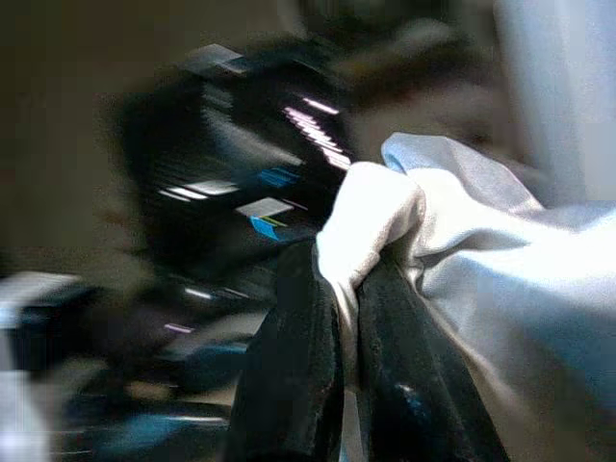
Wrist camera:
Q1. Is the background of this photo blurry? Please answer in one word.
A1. Yes

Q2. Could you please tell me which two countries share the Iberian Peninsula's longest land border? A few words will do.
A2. Spain and Portugal

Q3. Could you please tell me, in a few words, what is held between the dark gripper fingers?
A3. A white cloth

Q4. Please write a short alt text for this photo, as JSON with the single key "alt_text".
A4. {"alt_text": "Dark gripper fingers pinching a white cloth in front of a dark, motion-blurred background"}

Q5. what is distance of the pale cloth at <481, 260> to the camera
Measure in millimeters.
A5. approx. 85 mm

